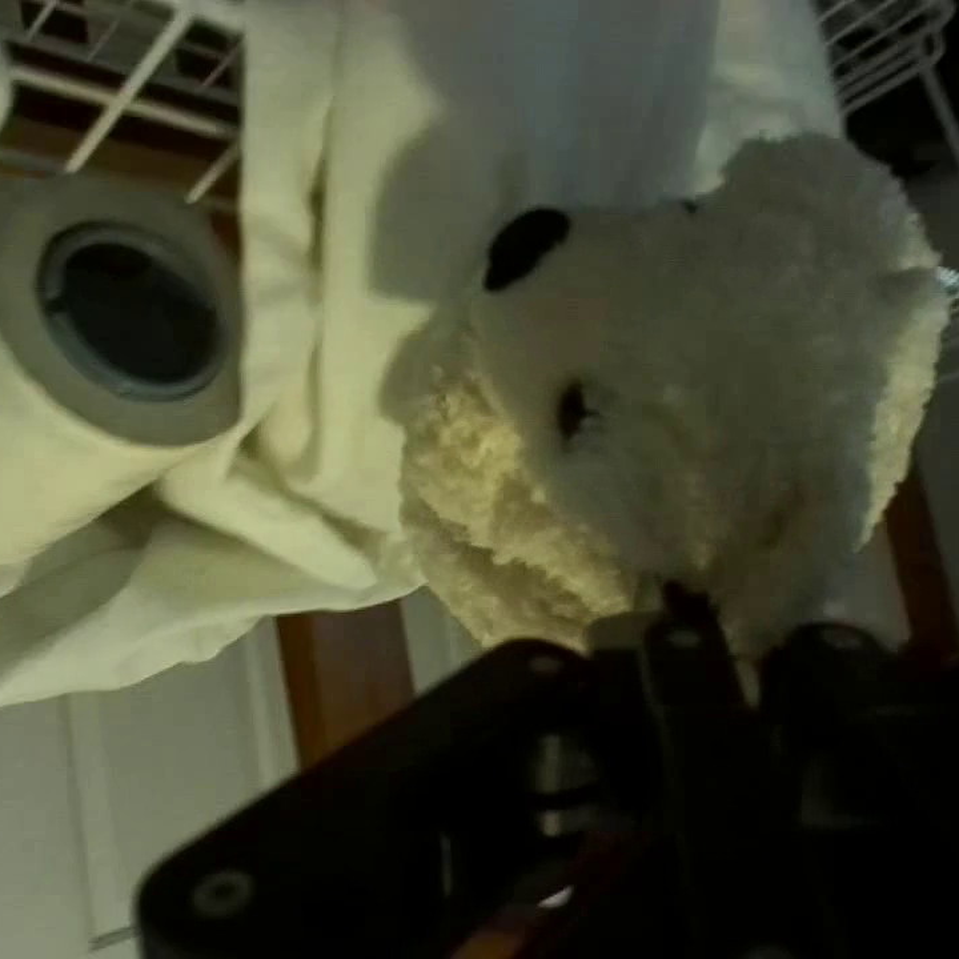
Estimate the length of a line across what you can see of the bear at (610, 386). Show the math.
Real size ≈ 8.0 cm
Edge pixels: (439, 378), (926, 403)
Apparent size = √((926 - 439)² + (403 - 378)²) = 488 px
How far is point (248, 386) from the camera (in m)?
0.205
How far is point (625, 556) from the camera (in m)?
0.153
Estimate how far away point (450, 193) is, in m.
0.184
